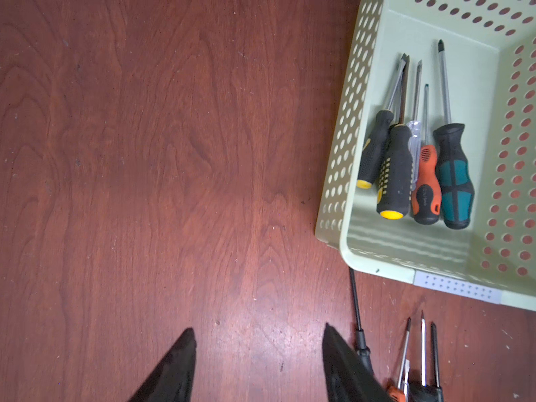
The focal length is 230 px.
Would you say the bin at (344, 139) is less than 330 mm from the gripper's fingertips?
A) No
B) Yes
B
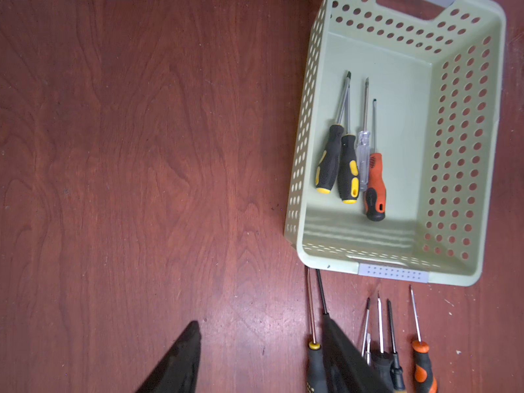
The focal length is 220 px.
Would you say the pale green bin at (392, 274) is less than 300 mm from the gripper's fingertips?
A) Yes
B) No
A
